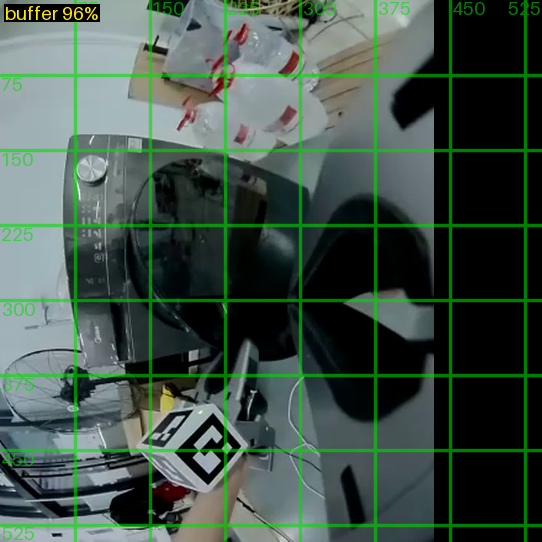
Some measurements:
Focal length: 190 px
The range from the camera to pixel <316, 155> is 745 mm.
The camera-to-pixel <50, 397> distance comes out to 1039 mm.
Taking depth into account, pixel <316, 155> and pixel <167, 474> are 1078 mm apart.
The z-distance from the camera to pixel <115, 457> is 1370 mm.
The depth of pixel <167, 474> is 117 mm.
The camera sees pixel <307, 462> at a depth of 618 mm.
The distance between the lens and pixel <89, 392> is 785 mm.
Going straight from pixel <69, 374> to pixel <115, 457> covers 1798 mm.
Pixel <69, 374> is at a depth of 773 mm.
